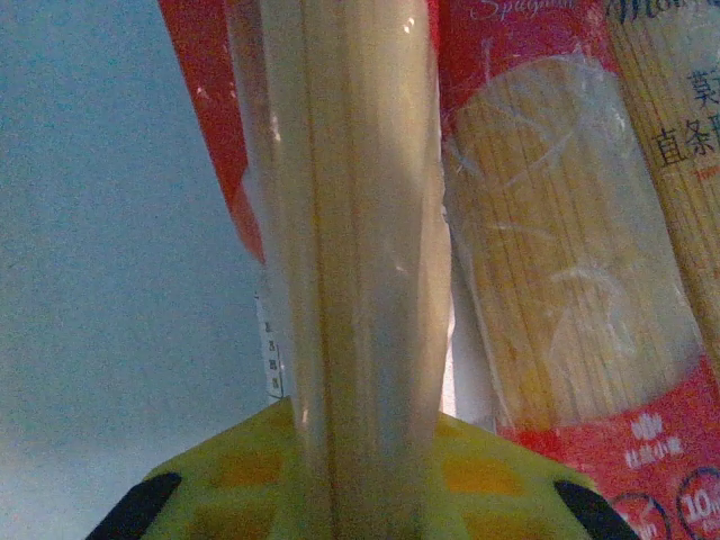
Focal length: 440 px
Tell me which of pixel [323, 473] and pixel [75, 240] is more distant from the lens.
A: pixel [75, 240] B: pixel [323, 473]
A
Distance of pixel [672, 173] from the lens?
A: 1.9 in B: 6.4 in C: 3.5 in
B
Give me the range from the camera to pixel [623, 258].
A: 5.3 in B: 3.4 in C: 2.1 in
A
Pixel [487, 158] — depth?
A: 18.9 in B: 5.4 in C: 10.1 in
B
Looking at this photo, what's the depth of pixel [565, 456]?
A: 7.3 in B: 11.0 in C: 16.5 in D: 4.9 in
D
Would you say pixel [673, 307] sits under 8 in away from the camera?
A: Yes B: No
A
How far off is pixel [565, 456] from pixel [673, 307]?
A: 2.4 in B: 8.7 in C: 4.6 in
A
